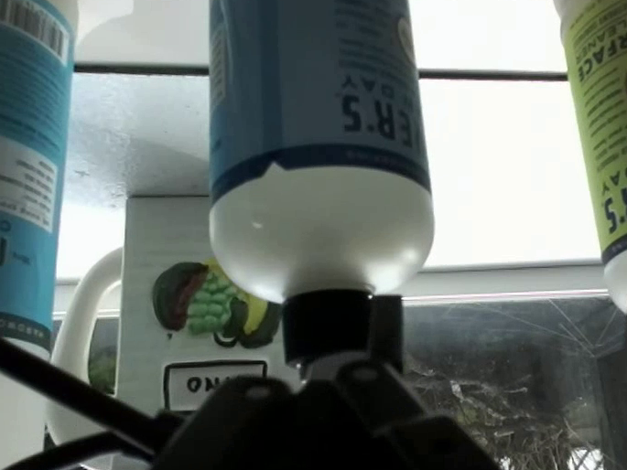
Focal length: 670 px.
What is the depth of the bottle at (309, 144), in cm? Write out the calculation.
Physical size ≈ 6.1 cm
Edge pixels: (210, 144), (424, 144)
Apparent size = 424 - 210 = 214 px
Distance from the camera = focal length * physical size / apparent size = 670 * 6.1 / 214 = 19.1 cm
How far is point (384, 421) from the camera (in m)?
0.103
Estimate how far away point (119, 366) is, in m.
0.375
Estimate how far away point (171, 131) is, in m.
0.339
